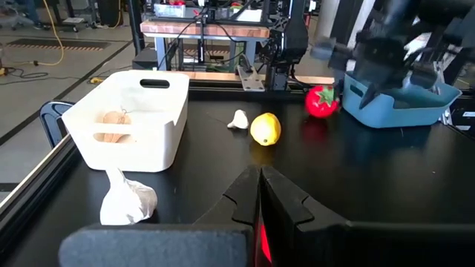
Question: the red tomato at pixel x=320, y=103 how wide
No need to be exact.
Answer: 5cm

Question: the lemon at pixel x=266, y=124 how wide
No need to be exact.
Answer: 5cm

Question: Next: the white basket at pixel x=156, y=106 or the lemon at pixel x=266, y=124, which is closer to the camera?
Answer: the lemon

